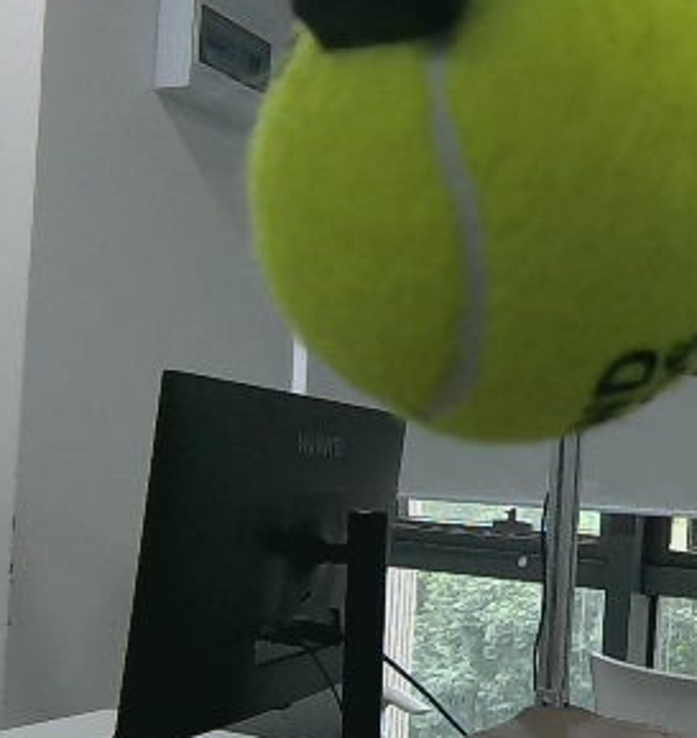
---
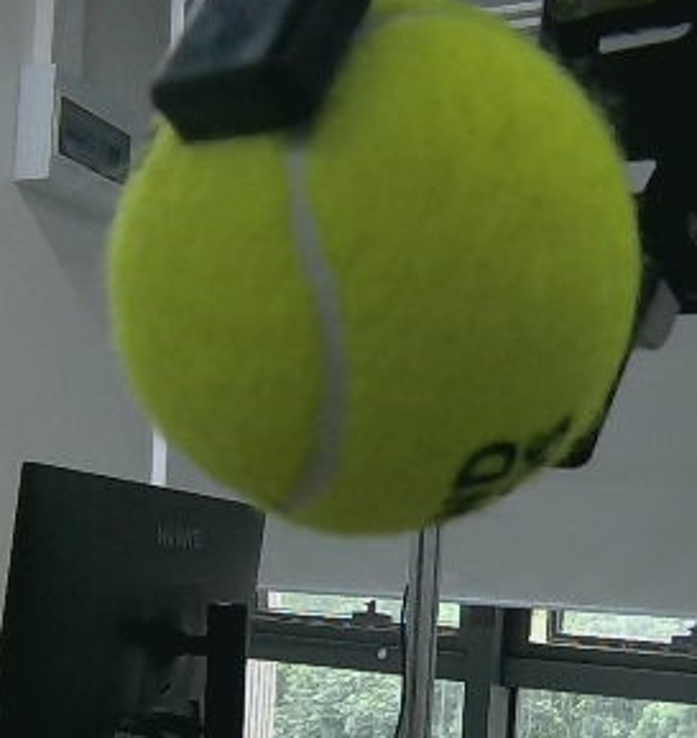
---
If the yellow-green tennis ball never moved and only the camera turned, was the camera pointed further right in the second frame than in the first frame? yes
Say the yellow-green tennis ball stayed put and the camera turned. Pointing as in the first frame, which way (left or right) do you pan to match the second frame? right
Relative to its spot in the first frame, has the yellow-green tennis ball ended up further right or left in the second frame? left
